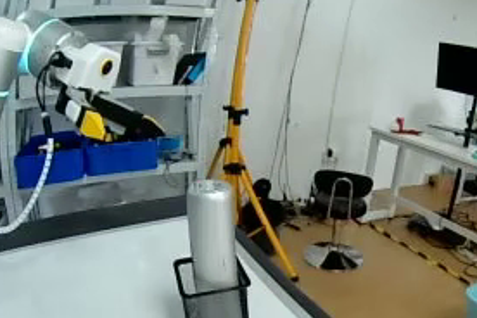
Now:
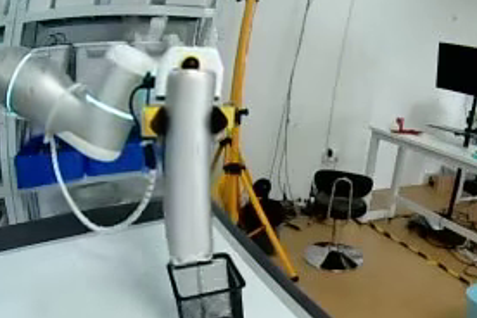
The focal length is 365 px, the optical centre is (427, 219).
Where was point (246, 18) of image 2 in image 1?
[246, 18]
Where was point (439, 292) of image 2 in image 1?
[439, 293]
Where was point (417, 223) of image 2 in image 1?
[417, 223]
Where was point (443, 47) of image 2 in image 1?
[443, 47]
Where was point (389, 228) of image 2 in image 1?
[389, 229]
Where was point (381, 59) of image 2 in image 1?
[381, 59]
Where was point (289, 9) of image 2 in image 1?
[289, 9]
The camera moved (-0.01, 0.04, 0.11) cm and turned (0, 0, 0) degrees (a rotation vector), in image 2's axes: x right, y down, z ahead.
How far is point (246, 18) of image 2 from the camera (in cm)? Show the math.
Match in image 1: (246, 18)
Lens distortion: too large to triangulate
Depth: about 153.7 cm
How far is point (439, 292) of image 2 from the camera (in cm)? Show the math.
Match in image 1: (439, 293)
Lens distortion: small
Corrected for the turn = (439, 293) rotated by (0, 0, 0) degrees = (439, 293)
Parallax in y = 293 - 292 = 1 px, too small to triangulate
Depth: about 205.9 cm
